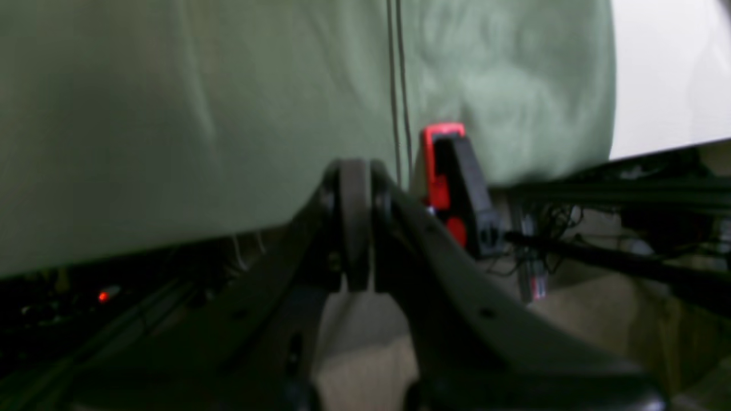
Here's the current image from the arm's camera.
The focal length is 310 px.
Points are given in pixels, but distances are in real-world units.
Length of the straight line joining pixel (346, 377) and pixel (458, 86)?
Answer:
97.5 cm
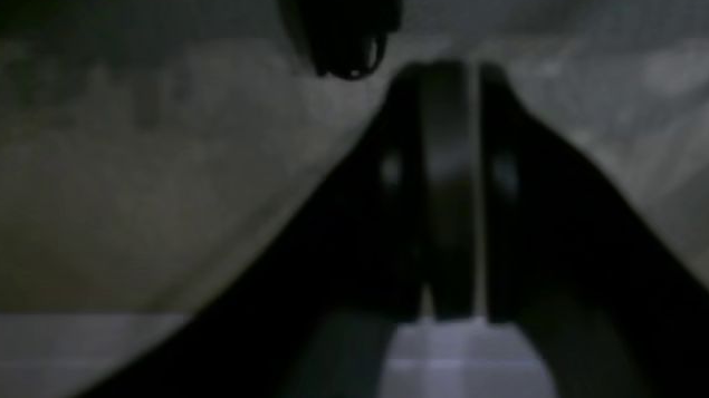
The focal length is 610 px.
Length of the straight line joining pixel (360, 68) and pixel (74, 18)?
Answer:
33.6 cm
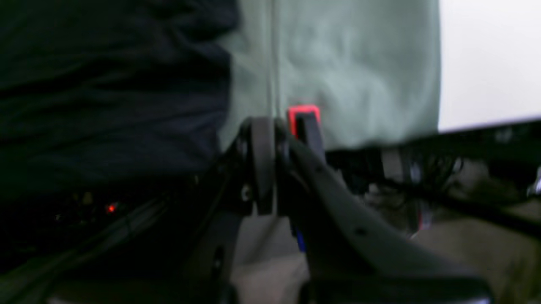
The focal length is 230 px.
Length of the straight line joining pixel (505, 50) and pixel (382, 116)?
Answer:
17.3 cm
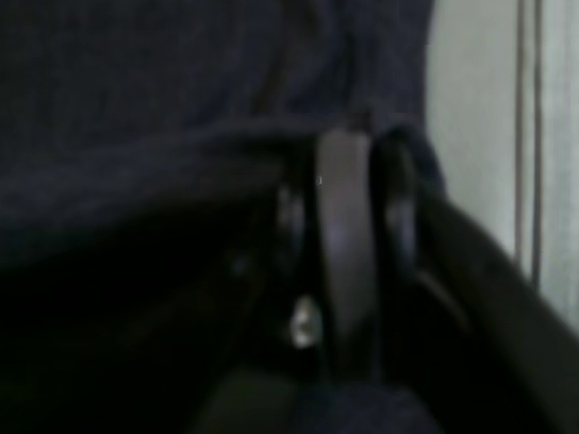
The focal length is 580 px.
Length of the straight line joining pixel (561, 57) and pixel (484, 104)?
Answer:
2.9 cm
